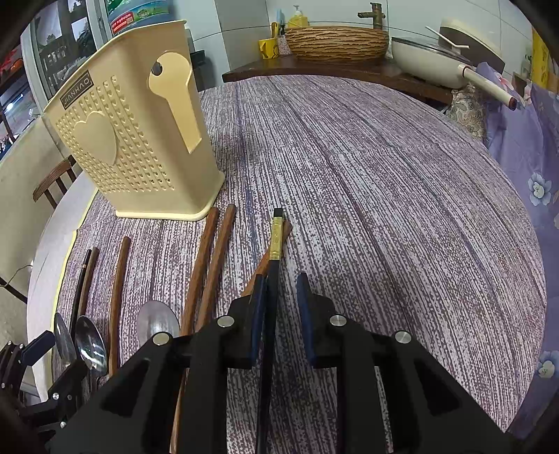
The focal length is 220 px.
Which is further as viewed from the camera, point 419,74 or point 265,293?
point 419,74

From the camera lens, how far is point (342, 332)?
0.068 m

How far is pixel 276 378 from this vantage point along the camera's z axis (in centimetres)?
9.4

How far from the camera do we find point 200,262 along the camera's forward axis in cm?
14.0

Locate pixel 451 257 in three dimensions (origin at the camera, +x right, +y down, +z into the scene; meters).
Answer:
(0.126, 0.024, 0.120)

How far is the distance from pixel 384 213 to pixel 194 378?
6.24 inches

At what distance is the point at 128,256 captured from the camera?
0.157m

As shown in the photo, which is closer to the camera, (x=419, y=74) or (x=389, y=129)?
(x=389, y=129)

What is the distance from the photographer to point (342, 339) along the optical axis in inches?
2.59

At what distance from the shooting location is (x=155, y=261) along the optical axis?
0.150m

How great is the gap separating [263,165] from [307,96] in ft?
0.702

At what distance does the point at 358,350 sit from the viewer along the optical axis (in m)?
0.059

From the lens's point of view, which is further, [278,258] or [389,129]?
[389,129]

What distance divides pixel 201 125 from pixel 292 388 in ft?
0.618

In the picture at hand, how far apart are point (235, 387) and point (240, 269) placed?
0.252ft

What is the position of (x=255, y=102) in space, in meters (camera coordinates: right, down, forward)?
(-0.043, -0.214, 0.329)

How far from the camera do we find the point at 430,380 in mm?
40

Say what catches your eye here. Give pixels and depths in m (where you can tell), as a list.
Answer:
- cream perforated utensil holder (133,140): 0.109 m
- brown chopstick (285,231): 0.154 m
- dull metal spoon (157,320): 0.116 m
- gold band (275,244)
- purple woven tablecloth (384,210): 0.155 m
